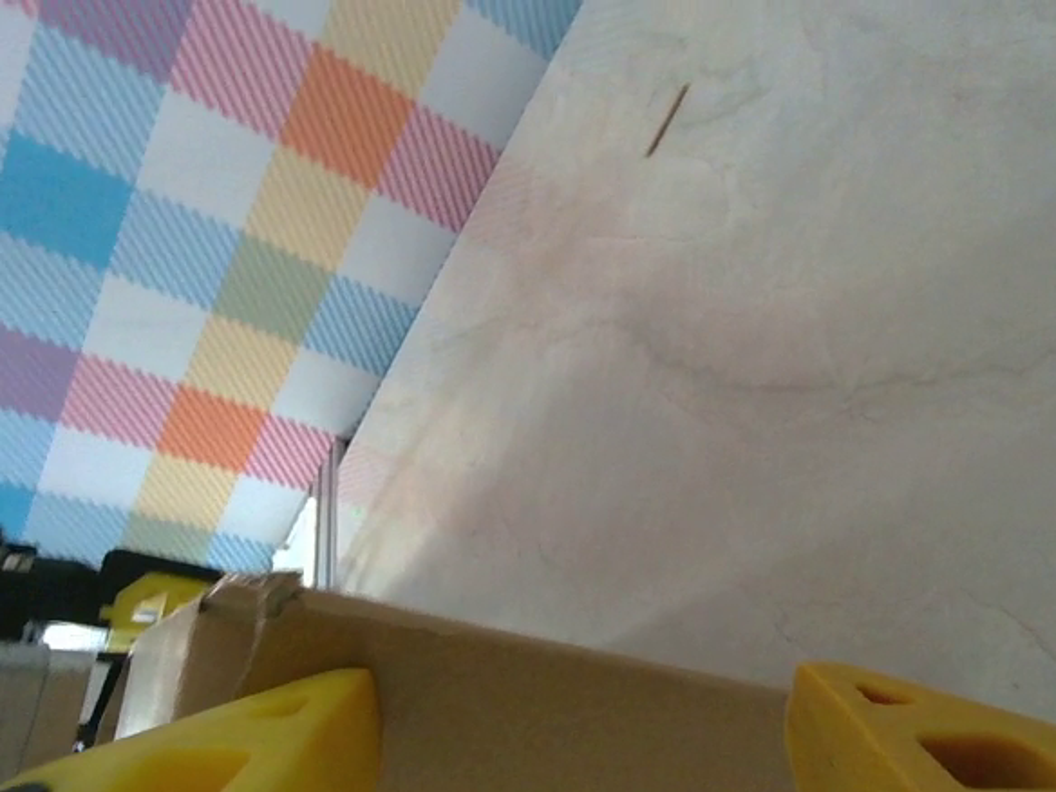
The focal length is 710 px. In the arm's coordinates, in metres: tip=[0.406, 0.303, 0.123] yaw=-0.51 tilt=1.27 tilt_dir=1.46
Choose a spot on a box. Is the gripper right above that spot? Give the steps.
Box: pixel (532, 751)
Going straight down, the gripper lands at: (993, 787)
Gap right in the picture ≈ -0.018 m
Gap up in the picture ≈ -0.002 m
Picture right, in the arm's axes = (cos(yaw), sin(yaw)) = (cos(-0.51), sin(-0.51)) = (0.873, -0.488)
Picture up, in the arm's axes = (-sin(yaw), cos(yaw)) = (0.488, 0.873)
Move = gap right * picture right + gap up * picture up = -0.018 * (0.873, -0.488) + (-0.002) * (0.488, 0.873) = (-0.017, 0.007) m
New position = tip + move = (0.406, 0.303) + (-0.017, 0.007) = (0.389, 0.310) m
Length of the move = sqrt((-0.017)^2 + 0.007^2) = 0.018 m
Lined up (within 0.02 m)? 0.018 < 0.02, so yes
